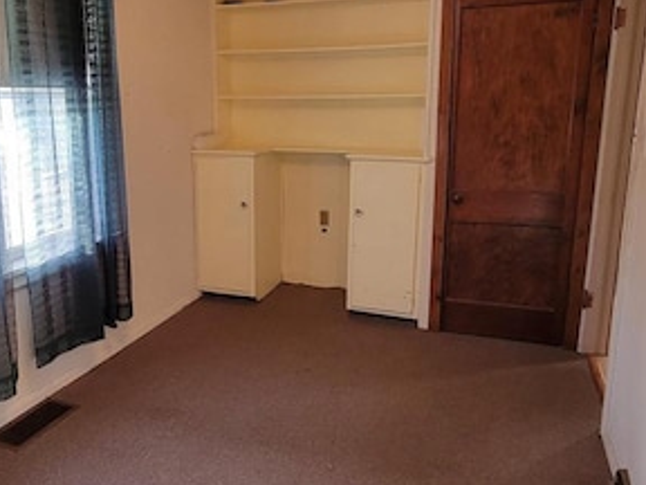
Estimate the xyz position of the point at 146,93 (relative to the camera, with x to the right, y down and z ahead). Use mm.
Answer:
(-1025, -862, 3304)

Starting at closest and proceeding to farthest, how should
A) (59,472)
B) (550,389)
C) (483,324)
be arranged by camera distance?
(59,472) → (550,389) → (483,324)

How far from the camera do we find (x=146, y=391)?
9.48 feet

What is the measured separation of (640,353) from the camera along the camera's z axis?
7.42ft

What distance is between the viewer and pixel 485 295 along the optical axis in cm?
374

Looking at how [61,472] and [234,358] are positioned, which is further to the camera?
[234,358]

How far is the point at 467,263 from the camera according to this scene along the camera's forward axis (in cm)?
372

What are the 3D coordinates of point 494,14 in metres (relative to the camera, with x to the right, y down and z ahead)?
(0.91, -1.25, 3.37)

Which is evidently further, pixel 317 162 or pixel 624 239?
pixel 317 162

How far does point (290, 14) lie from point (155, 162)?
1506 mm

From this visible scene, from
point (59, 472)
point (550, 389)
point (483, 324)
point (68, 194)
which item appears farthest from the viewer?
point (483, 324)

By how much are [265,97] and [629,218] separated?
2.33 metres

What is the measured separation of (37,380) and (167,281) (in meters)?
1.18

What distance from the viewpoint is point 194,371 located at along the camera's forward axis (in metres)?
3.12

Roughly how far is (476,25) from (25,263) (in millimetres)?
2660

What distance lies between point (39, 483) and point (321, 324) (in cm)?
200

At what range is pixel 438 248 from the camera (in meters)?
3.74

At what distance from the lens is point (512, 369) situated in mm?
3357

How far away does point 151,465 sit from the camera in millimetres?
2339

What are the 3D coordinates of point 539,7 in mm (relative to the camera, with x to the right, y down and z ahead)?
(1122, -1254, 3317)

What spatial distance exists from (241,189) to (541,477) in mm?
2363

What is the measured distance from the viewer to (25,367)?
8.54 ft

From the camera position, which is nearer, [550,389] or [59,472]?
[59,472]
